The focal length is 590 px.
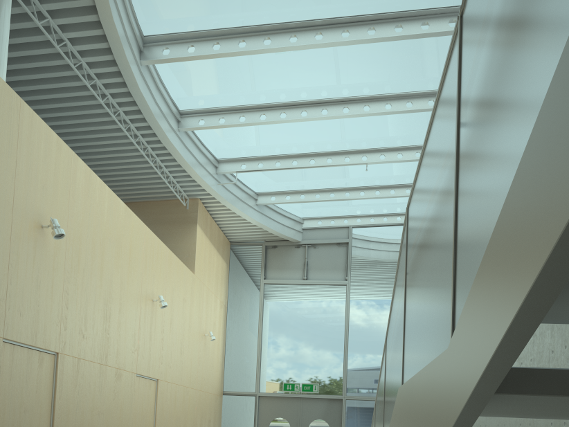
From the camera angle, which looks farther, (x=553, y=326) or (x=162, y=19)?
(x=162, y=19)

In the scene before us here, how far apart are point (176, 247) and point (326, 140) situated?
3.27 m

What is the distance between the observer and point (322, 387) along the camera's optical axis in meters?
12.8

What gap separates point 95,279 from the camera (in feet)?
21.9

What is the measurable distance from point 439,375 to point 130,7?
6466 millimetres

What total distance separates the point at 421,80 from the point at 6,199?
19.1 ft

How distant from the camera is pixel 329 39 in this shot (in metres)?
7.64

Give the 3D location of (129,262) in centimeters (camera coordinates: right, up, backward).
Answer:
(-200, -62, -772)

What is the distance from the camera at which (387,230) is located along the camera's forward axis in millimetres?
13907

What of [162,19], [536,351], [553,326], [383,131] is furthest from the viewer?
[383,131]

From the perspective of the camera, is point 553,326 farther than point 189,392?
No

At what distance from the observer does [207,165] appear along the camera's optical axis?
10643mm

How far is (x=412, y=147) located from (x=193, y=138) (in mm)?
3671

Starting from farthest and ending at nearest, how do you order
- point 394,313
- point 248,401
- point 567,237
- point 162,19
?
point 248,401 → point 162,19 → point 394,313 → point 567,237

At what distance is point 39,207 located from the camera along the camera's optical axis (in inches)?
222

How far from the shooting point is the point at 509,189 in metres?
1.11

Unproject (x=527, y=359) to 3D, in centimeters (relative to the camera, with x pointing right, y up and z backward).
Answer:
(252, -146, -594)

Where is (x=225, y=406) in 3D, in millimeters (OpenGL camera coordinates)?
(-1364, -4281, -12854)

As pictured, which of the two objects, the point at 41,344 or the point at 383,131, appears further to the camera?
the point at 383,131

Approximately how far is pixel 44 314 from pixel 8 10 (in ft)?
8.39

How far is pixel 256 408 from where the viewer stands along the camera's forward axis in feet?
41.8

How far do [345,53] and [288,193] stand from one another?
4.67 m

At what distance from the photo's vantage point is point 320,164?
35.7 feet
